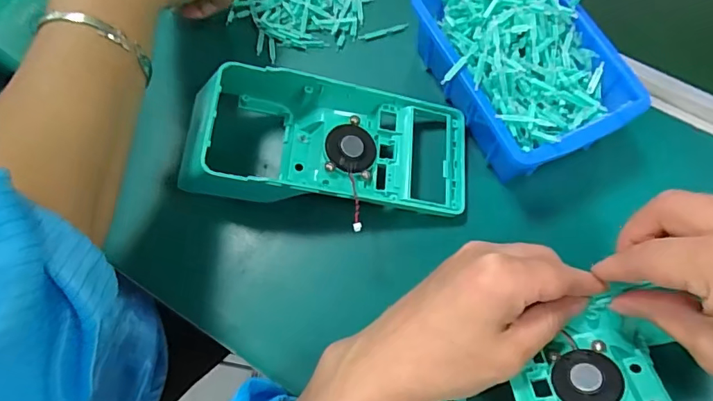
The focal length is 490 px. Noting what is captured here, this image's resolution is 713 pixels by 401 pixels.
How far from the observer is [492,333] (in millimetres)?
241

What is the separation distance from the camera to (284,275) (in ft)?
1.057

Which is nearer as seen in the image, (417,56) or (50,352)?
(50,352)

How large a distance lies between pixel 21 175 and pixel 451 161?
24.4 centimetres

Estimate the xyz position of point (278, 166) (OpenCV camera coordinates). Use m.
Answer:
(-0.055, -0.024, 0.346)

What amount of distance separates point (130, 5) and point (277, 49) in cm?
12.8

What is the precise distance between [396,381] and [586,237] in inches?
6.68

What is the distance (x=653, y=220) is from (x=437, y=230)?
125mm

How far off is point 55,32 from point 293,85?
0.136m

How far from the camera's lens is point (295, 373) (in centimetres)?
30.1

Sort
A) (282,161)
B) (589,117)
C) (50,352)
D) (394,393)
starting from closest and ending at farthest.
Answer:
(50,352) < (394,393) < (589,117) < (282,161)

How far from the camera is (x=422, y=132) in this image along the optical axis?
1.131 feet

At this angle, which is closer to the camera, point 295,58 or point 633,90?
point 633,90

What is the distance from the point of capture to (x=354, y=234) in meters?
0.325

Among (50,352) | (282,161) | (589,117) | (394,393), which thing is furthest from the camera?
(282,161)

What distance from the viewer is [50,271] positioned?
18.5 cm

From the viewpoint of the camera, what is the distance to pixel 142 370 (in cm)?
42.7

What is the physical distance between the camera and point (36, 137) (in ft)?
0.646

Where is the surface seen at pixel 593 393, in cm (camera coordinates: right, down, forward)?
(12.3, 10.0, 25.4)

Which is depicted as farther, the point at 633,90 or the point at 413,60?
the point at 413,60

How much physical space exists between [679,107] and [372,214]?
236 mm

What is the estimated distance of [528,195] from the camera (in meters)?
0.333

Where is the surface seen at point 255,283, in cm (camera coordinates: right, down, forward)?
(-6.6, 5.4, 31.9)
